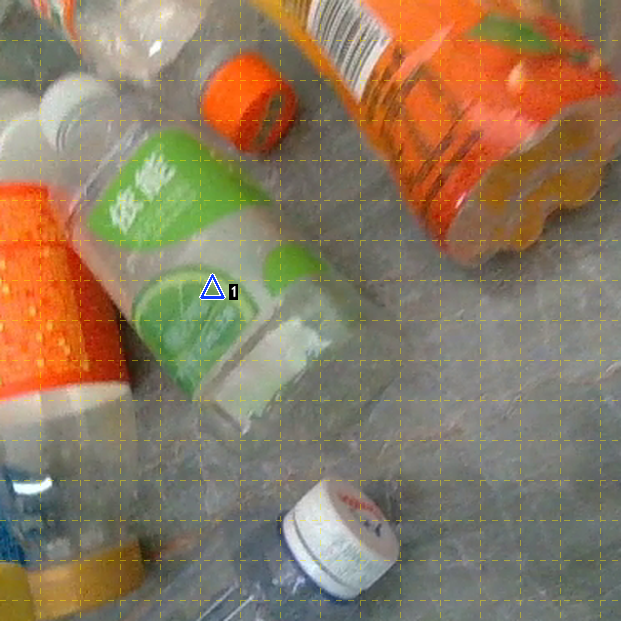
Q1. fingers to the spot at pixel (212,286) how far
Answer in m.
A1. 0.108 m

